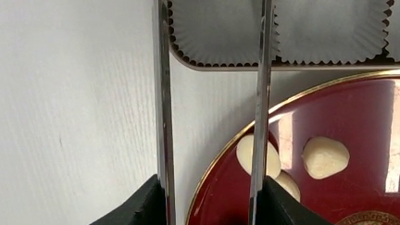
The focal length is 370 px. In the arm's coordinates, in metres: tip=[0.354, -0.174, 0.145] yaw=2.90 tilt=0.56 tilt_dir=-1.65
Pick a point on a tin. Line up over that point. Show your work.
Tin: pixel (339, 64)
Where the gripper would land: (229, 109)
Offset right in the image ~ 0.069 m
Offset up in the image ~ 0.040 m
Image right, in the arm's axes = (cos(yaw), sin(yaw)) = (cos(2.90), sin(2.90)) = (-0.971, 0.239)
Image up, in the arm's axes = (-sin(yaw), cos(yaw)) = (-0.239, -0.971)
Move = offset right * image right + offset up * image up = 0.069 * (-0.971, 0.239) + 0.040 * (-0.239, -0.971) = (-0.077, -0.022) m
New position = tip + move = (0.354, -0.174) + (-0.077, -0.022) = (0.277, -0.196) m
Length of the move = sqrt((-0.077)**2 + (-0.022)**2) = 0.080 m
Already lined up (within 0.02 m)? 0.080 >= 0.02, so no
